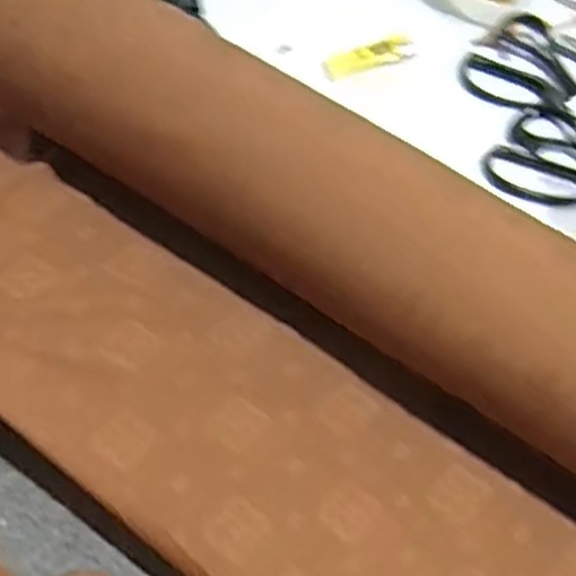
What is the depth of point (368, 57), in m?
0.675
